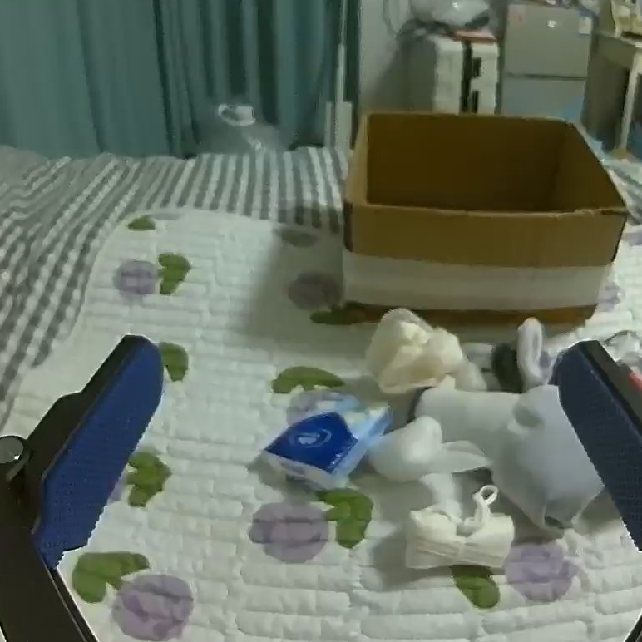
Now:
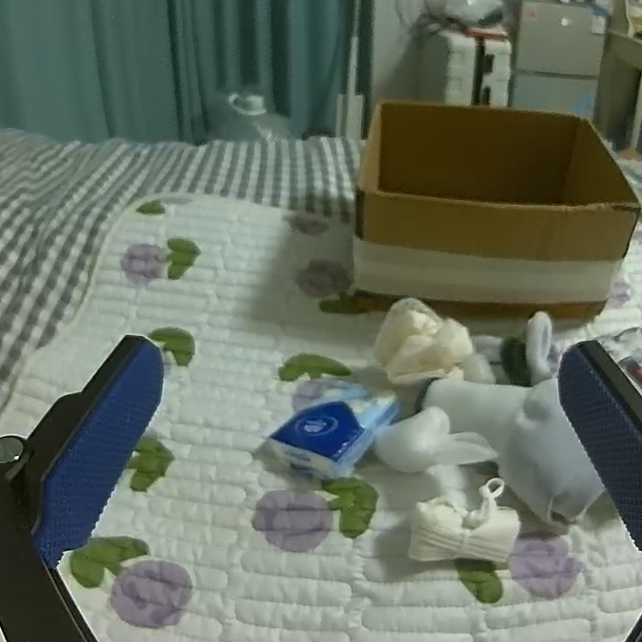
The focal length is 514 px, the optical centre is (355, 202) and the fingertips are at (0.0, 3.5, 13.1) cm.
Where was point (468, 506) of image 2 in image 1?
[462, 514]
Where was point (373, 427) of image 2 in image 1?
[367, 437]
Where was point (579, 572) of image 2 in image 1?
[575, 576]
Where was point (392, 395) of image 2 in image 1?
[384, 405]
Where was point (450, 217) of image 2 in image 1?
[438, 229]
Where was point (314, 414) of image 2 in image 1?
[308, 426]
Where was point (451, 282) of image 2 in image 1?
[442, 291]
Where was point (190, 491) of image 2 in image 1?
[189, 505]
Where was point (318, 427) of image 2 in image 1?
[312, 438]
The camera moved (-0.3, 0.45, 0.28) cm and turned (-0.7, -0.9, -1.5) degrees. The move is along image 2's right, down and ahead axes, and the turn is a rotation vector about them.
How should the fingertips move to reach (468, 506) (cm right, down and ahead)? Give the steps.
In image 1: (462, 514)
Lens distortion: too large to triangulate
Estimated depth ~ 24.9 cm
Right of the camera ~ 6.4 cm
Down from the camera ~ 17.2 cm
From the fingertips = (right, down, depth) - fingertips = (6.4, 17.2, 24.9) - (0.0, 3.5, 13.1) = (6.4, 13.7, 11.8) cm
Between the fingers? no
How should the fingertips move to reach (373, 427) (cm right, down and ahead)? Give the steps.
In image 1: (367, 437)
Lens distortion: too large to triangulate
Estimated depth ~ 28.4 cm
Right of the camera ~ 1.1 cm
Down from the camera ~ 13.3 cm
From the fingertips = (right, down, depth) - fingertips = (1.1, 13.3, 28.4) - (0.0, 3.5, 13.1) = (1.1, 9.8, 15.3) cm
Between the fingers? no
